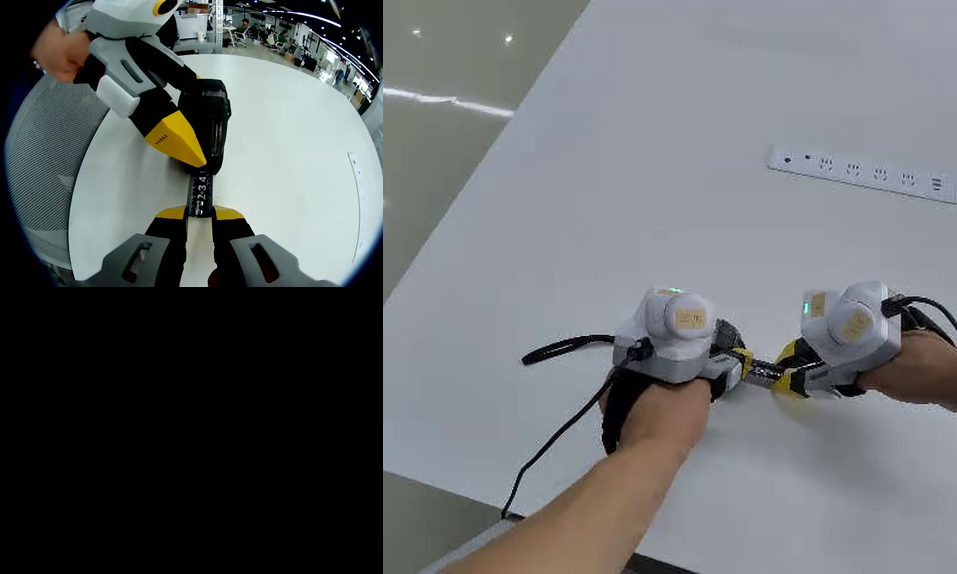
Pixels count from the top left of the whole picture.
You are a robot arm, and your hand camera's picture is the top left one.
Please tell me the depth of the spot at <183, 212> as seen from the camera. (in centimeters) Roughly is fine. It's 9 centimeters away.
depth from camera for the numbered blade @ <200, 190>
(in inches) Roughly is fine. Approximately 5 inches.
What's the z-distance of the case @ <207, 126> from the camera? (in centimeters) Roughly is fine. Somewhere near 10 centimeters.
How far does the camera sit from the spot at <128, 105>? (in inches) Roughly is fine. The spot at <128, 105> sits about 3 inches away.
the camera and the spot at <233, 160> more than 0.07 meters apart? yep
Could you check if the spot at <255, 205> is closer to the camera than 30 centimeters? yep
